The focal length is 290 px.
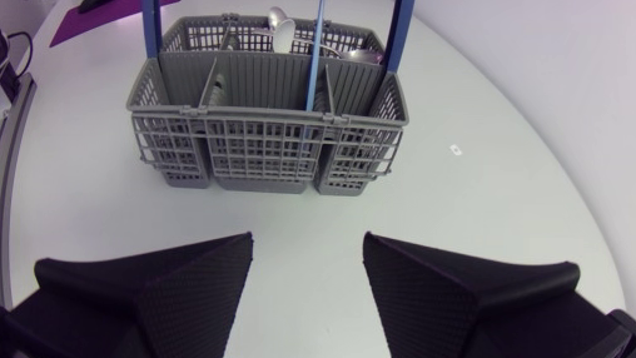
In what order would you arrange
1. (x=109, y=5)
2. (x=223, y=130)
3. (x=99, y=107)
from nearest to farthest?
(x=223, y=130), (x=99, y=107), (x=109, y=5)

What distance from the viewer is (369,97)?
0.895 ft

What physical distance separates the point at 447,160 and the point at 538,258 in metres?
0.201

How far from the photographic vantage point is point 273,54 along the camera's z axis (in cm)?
22.7

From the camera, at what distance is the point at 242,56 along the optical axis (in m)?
0.227

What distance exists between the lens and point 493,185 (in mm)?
350

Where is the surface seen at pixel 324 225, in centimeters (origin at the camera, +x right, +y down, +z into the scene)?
(0.7, 4.7, 28.1)

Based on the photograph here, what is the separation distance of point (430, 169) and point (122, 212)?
364 mm

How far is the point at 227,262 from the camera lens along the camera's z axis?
9.3 centimetres

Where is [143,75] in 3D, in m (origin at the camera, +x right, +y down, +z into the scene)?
(-0.147, -0.085, 0.195)

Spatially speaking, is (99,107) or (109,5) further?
(109,5)

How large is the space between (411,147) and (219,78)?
250mm

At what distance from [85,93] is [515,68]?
79.6 cm

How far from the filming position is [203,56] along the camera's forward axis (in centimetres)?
22.1

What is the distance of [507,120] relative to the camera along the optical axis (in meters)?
0.445

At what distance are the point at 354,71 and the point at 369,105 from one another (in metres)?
0.045

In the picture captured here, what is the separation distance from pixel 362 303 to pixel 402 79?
35.7 centimetres

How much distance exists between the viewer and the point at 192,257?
0.240ft

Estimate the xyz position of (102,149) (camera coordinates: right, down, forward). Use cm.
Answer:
(-26.8, -3.3, 27.9)

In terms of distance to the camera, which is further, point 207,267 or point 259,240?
point 259,240

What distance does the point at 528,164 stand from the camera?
1.288ft

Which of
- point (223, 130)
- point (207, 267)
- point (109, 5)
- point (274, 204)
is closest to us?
point (207, 267)

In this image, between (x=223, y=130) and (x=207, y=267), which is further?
(x=223, y=130)
